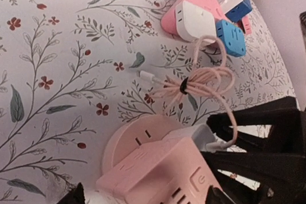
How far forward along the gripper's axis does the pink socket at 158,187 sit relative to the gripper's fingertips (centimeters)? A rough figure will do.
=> 1 cm
